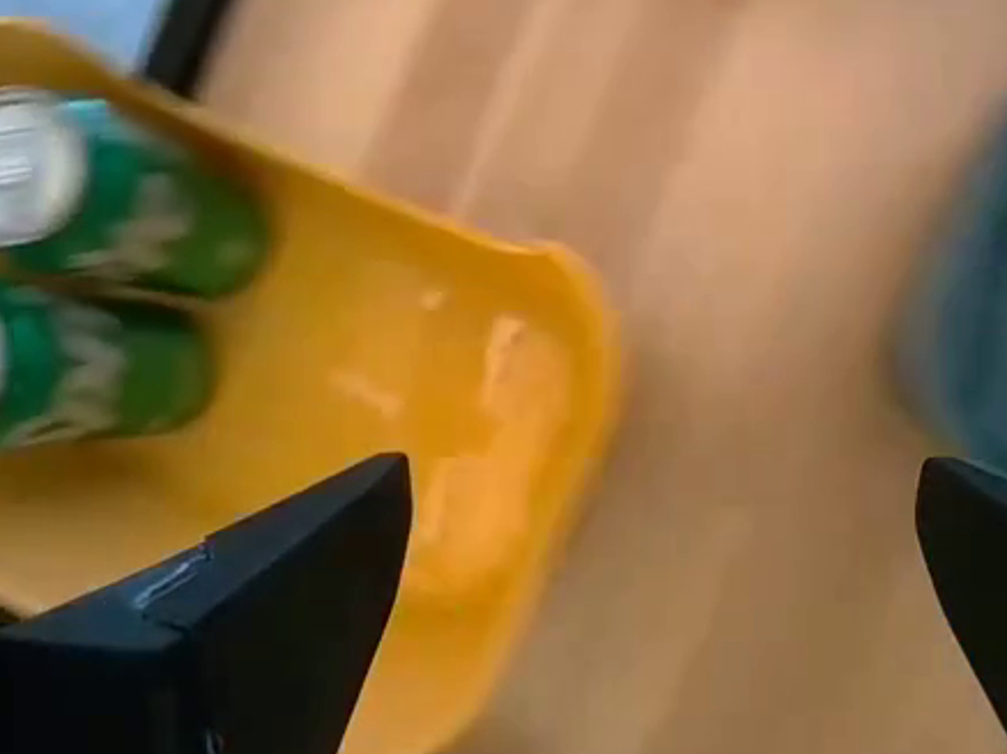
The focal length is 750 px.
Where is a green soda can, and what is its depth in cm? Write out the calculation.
Pixel: (77, 194)
Endpoints: (93, 276), (117, 115)
Apparent size = √((117 - 93)² + (276 - 115)²) = 163 px
Actual size ≈ 5.9 cm
Distance from the camera = focal length · actual size / apparent size = 750 · 5.9 / 163 = 27.1 cm
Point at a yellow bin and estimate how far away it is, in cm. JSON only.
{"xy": [414, 336], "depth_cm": 35.6}
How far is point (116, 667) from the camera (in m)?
0.054
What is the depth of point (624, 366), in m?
0.350
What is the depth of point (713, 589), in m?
0.345
